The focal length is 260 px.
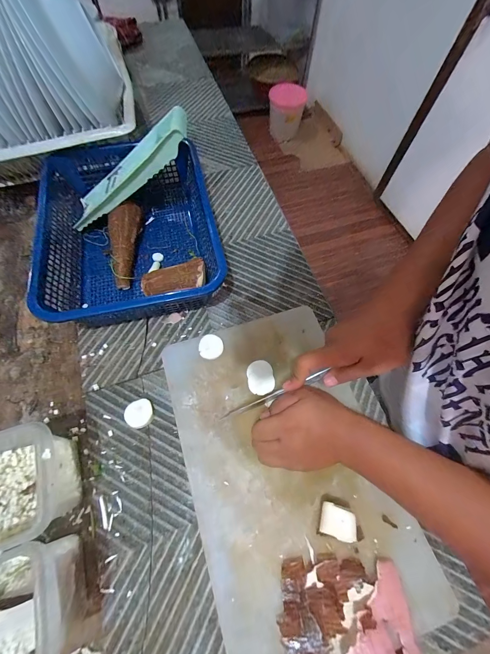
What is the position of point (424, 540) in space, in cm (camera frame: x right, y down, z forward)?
(21.0, 25.0, 30.7)

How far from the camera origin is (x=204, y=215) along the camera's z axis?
0.510 meters

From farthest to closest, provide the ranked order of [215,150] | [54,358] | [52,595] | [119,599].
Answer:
[215,150] > [54,358] > [119,599] > [52,595]

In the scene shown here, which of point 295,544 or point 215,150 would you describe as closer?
point 295,544

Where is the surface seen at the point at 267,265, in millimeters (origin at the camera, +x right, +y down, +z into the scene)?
(40, -112, 473)

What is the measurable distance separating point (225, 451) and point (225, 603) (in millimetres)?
148

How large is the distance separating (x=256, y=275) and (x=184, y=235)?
159 mm

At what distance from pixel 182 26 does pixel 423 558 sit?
4.154 feet

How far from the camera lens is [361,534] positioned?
1.019 feet

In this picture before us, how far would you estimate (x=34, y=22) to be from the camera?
36.1cm

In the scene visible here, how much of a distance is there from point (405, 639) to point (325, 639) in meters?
0.083

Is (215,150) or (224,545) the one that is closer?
(224,545)

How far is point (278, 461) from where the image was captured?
30.6 centimetres

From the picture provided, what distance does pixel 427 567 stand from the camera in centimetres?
29.8

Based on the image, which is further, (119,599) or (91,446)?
(91,446)

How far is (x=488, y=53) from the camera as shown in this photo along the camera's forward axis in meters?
1.066

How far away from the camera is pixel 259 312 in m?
0.431

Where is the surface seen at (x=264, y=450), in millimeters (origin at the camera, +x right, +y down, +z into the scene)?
(23, 146, 311)

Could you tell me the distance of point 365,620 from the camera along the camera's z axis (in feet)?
0.861

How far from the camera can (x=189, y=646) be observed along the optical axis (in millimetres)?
270

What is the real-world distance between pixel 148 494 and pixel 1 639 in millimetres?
150

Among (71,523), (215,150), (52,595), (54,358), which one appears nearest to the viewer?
(52,595)

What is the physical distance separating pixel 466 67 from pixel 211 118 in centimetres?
124.4
